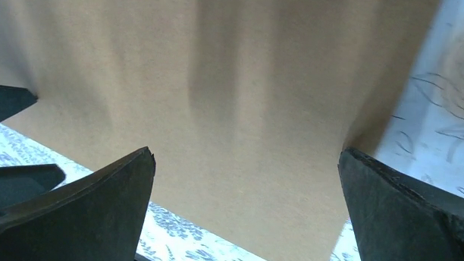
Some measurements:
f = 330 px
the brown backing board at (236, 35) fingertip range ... 0.05 meters
